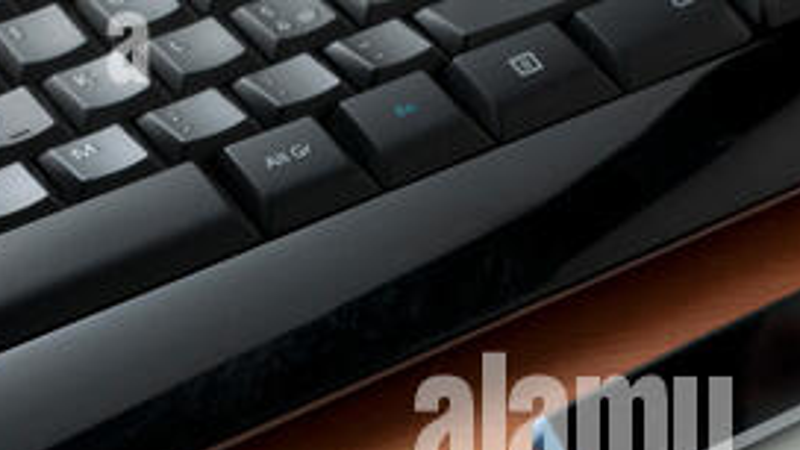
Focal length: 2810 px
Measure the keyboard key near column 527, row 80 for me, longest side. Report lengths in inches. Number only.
1.1
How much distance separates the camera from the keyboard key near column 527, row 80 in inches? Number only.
18.3
